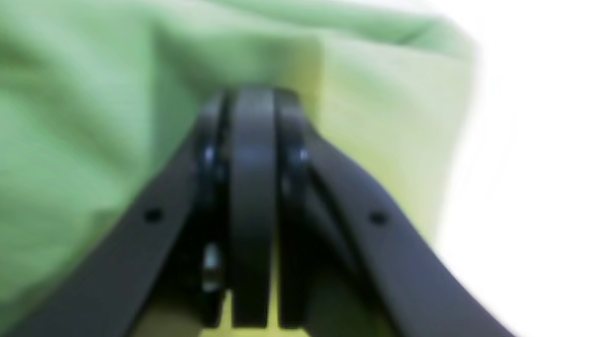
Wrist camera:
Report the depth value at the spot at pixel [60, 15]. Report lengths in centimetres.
Roughly 14.5 cm.
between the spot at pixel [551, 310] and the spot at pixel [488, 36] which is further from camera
The spot at pixel [551, 310].
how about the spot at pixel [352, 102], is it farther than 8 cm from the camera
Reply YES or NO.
YES.
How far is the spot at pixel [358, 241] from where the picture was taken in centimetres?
Roughly 7.8 cm.
